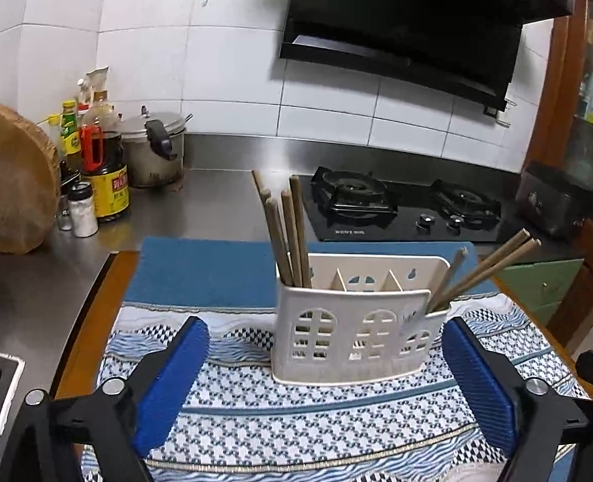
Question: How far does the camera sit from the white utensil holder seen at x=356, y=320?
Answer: 29.3 cm

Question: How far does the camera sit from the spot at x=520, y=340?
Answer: 40.8 cm

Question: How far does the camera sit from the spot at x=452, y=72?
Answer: 91.4 cm

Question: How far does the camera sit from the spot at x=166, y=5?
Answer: 72.8 cm

